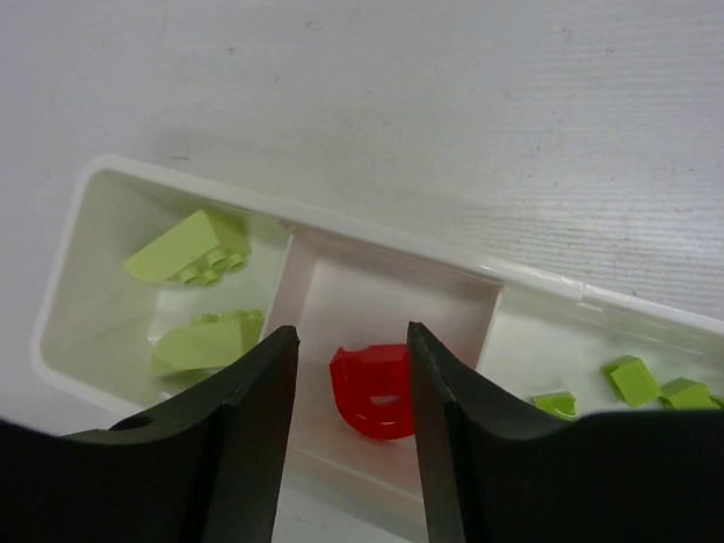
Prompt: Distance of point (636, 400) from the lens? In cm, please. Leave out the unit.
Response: 18.0

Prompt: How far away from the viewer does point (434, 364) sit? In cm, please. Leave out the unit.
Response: 10.4

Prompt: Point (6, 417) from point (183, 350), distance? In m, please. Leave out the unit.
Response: 0.153

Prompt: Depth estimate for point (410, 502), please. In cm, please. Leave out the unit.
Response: 17.0

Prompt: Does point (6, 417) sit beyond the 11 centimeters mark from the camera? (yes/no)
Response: Yes.

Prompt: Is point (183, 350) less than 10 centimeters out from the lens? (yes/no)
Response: No.

